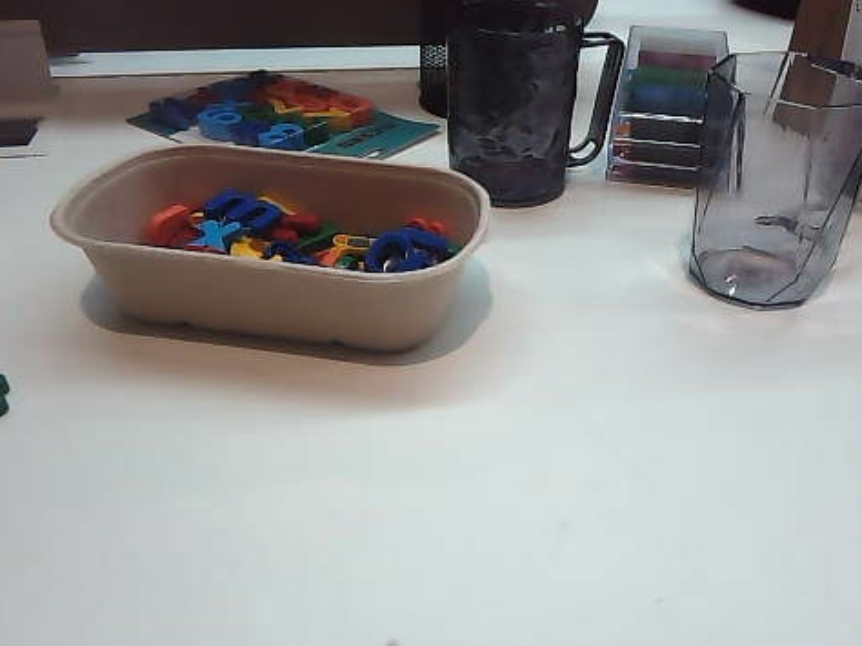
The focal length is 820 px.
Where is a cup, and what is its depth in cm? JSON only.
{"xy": [791, 117], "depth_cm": 34.7}
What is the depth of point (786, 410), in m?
0.341
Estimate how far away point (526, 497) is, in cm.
29.6
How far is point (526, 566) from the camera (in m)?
0.271
